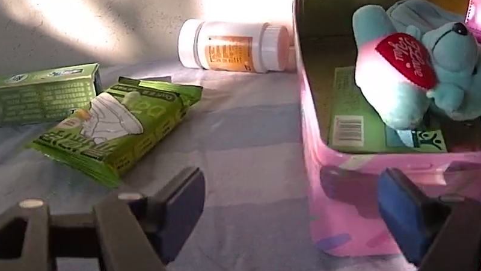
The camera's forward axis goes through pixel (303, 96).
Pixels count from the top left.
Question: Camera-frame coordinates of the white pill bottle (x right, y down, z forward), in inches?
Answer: (-2.0, -1.0, 16.9)

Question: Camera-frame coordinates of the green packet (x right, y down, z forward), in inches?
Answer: (-5.1, 1.5, 12.6)

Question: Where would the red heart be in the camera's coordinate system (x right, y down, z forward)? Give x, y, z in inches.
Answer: (3.5, -0.1, 11.1)

